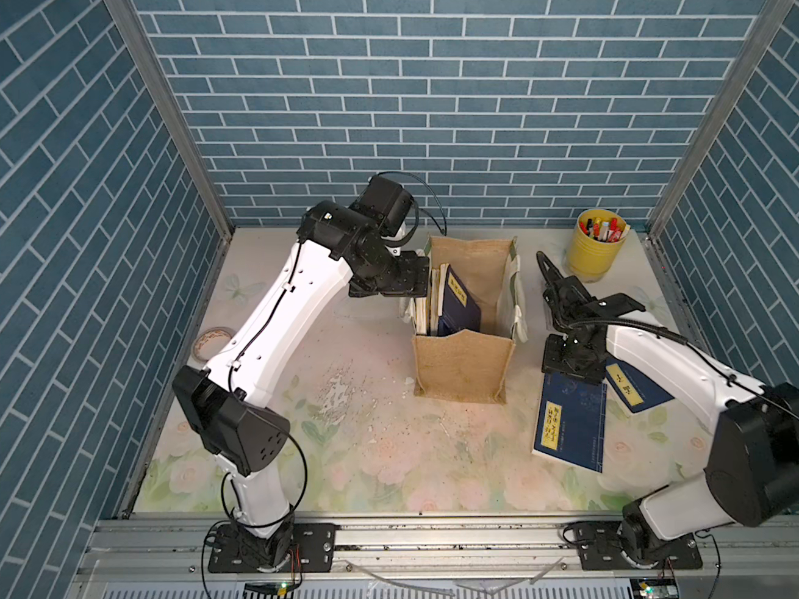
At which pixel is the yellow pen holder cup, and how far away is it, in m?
(599, 234), 1.065 m
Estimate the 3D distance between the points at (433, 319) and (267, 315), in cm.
44.8
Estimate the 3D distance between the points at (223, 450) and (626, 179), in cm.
107.9
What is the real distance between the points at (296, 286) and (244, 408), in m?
0.13
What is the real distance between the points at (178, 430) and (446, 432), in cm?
52.7
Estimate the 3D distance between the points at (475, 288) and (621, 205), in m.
0.53
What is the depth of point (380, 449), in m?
0.86
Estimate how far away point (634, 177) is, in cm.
114.6
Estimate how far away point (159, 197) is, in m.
0.96
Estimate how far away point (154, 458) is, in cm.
84.9
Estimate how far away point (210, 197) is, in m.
1.16
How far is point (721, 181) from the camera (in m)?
1.00
